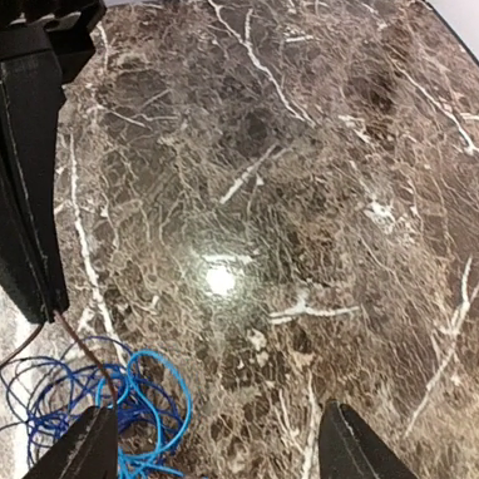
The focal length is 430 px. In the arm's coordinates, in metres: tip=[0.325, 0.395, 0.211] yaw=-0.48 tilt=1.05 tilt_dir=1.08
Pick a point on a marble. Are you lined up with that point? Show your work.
Marble: pixel (307, 207)
Going straight down, the gripper lands at: (211, 454)
Offset right in the image ~ 0.080 m
Offset up in the image ~ 0.199 m
Image right, in the arm's axes = (cos(yaw), sin(yaw)) = (cos(-0.48), sin(-0.48)) = (0.887, -0.462)
Image up, in the arm's axes = (-sin(yaw), cos(yaw)) = (0.462, 0.887)
Move = offset right * image right + offset up * image up = 0.080 * (0.887, -0.462) + 0.199 * (0.462, 0.887) = (0.163, 0.140) m
New position = tip + move = (0.325, 0.395) + (0.163, 0.140) = (0.488, 0.535) m
Length of the move = sqrt(0.163**2 + 0.140**2) = 0.215 m
Lined up (within 0.02 m)? 0.215 >= 0.02, so no
